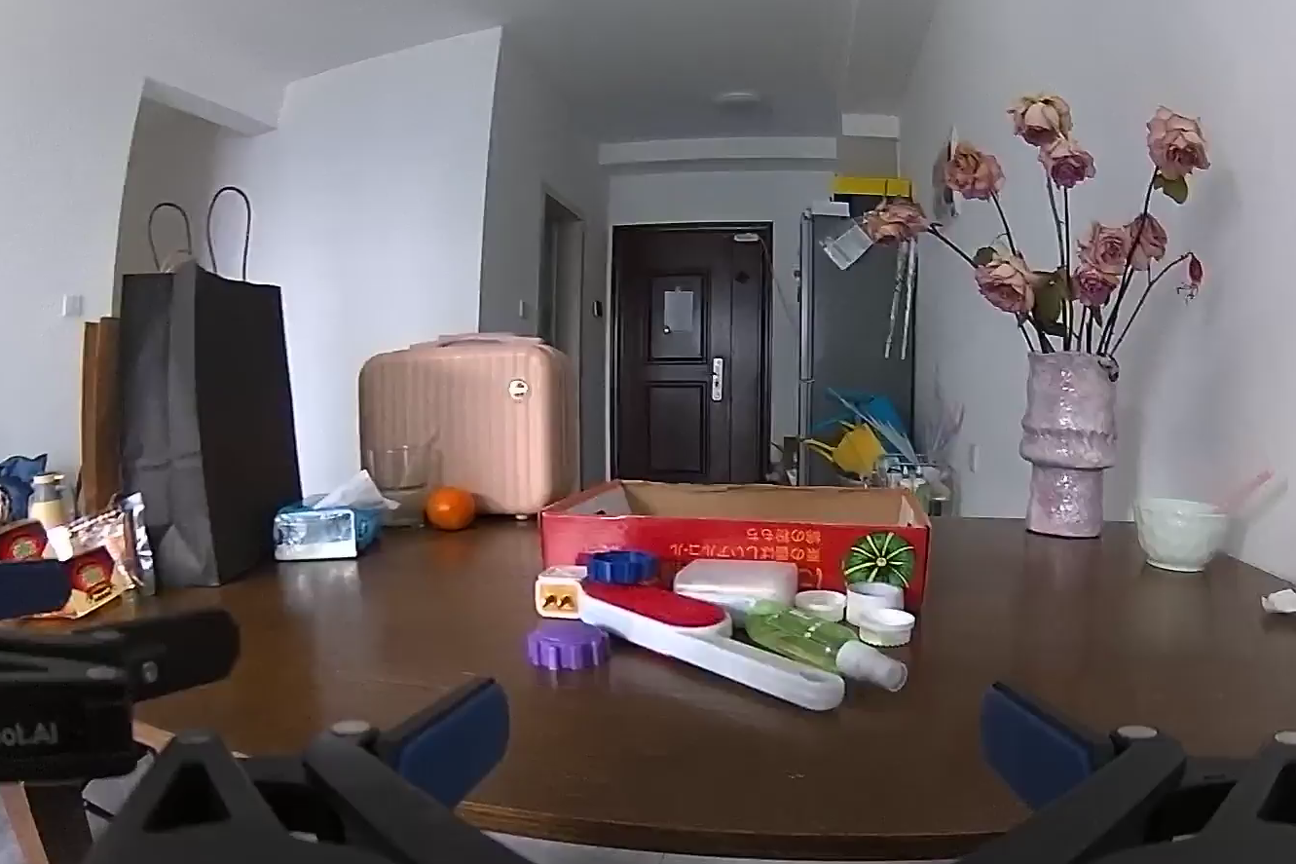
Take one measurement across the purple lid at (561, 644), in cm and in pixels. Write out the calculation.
Actual span ≈ 5.3 cm
Edge pixels: (526, 644), (608, 644)
Apparent span = 608 − 526 = 82 px
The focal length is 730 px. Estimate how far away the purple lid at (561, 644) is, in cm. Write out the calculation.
Depth = focal length × actual span ÷ apparent span = 730 × 5.3 ÷ 82 = 47.2 cm
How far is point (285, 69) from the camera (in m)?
2.59
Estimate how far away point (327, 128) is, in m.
2.75
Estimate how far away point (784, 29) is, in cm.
280.3
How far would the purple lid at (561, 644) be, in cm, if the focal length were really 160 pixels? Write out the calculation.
Depth = focal length × actual span ÷ apparent span = 160 × 5.3 ÷ 82 = 10.3 cm
